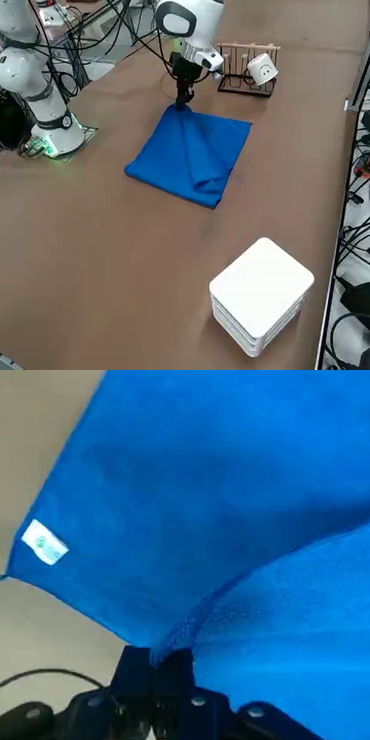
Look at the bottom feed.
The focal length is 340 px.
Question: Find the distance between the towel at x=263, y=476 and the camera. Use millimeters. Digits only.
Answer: 221

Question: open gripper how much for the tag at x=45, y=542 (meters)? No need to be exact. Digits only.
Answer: 0.04

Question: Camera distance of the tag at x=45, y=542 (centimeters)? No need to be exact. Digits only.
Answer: 27

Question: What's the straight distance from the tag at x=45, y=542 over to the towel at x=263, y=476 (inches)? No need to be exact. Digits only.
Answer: 7

